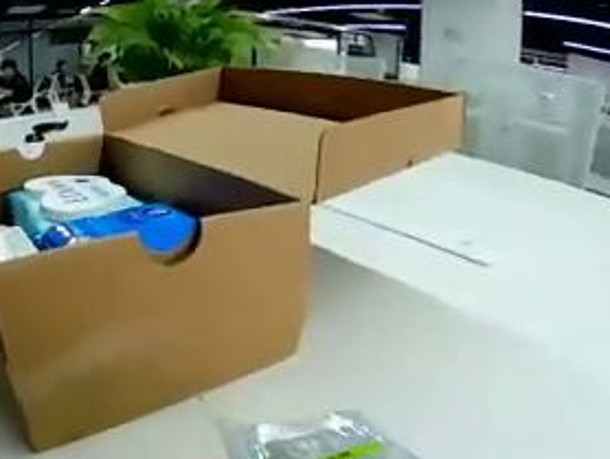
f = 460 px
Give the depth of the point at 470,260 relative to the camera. 426 mm or so.
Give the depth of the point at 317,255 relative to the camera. 406 mm or so.
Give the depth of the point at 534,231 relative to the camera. 535 mm or so.
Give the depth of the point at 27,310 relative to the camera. 143 mm or so.
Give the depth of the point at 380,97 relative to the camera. 366 mm or so.
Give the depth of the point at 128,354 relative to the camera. 180 mm or so.
